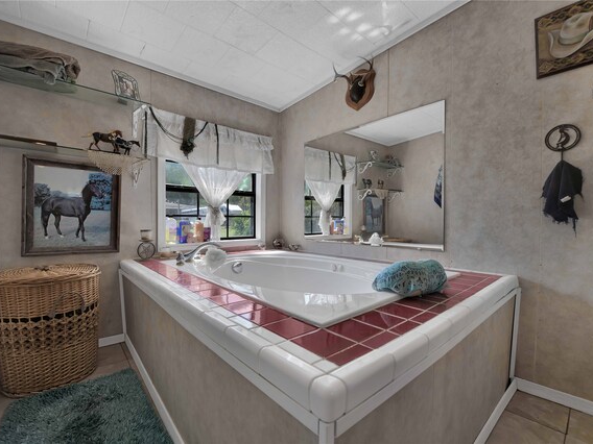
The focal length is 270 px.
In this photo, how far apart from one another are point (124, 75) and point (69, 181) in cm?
90

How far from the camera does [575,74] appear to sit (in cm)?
139

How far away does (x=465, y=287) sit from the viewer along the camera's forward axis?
1337 mm

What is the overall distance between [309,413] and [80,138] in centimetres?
237

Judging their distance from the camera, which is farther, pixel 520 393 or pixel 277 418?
pixel 520 393

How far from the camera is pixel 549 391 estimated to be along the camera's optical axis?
4.87 ft

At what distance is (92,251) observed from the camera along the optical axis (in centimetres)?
201

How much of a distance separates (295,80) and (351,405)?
103 inches

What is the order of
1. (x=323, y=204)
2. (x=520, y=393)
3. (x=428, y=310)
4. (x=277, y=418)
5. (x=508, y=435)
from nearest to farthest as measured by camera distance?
(x=277, y=418) → (x=428, y=310) → (x=508, y=435) → (x=520, y=393) → (x=323, y=204)

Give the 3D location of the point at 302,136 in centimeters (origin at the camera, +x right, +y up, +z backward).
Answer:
(5, 91, -288)

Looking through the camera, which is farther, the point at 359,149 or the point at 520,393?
the point at 359,149

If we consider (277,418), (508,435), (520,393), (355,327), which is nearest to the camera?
(277,418)

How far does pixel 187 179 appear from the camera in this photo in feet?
8.46

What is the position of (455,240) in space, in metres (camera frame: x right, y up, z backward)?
(1.03, -0.12, -1.81)

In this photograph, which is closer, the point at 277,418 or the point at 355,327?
the point at 277,418

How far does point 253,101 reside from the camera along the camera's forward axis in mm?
2905

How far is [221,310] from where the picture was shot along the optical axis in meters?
0.97

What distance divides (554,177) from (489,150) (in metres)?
0.36

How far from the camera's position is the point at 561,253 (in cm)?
144

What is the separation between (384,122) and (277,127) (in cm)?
141

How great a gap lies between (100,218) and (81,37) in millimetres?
1310

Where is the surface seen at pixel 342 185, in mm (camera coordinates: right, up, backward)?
(431, 350, -2570)

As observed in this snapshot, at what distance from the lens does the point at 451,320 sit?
0.90m
